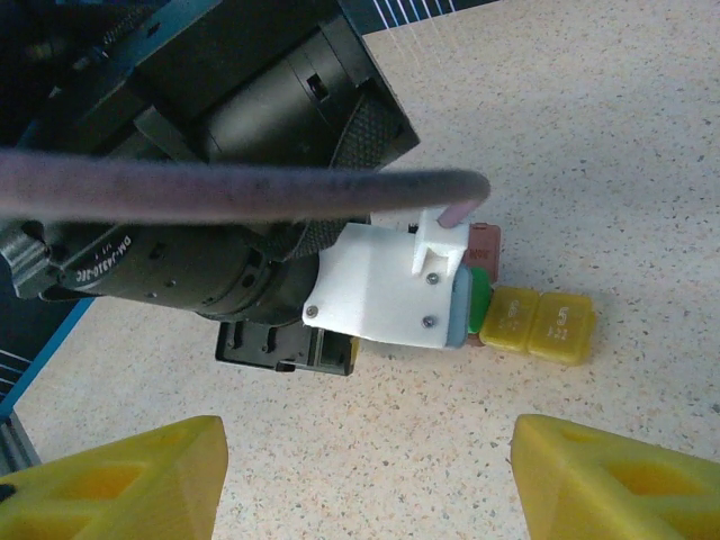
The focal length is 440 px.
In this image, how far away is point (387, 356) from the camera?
1.078 feet

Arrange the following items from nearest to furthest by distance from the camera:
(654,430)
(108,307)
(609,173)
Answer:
(654,430), (609,173), (108,307)

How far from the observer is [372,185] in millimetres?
85

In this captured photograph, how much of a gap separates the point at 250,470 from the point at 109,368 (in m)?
0.289

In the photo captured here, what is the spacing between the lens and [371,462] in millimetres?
289

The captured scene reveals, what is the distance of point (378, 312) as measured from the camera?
0.200 m

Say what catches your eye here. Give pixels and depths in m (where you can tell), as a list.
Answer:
- yellow box [542,327]: 0.253 m
- dark red box [485,241]: 0.288 m
- green cap [478,303]

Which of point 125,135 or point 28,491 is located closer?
point 28,491

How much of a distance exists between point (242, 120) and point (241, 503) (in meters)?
0.298

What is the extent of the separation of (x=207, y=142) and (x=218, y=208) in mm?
66

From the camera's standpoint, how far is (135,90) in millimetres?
110

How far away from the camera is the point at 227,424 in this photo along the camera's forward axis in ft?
1.227

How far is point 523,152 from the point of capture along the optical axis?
36.9 cm

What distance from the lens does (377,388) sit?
31.7 cm

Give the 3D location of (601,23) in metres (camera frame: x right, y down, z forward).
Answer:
(0.224, -0.235, 0.406)

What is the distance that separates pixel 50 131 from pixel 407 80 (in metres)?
0.475

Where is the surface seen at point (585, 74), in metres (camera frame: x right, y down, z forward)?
(0.195, -0.174, 0.380)

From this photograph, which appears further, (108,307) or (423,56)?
(108,307)
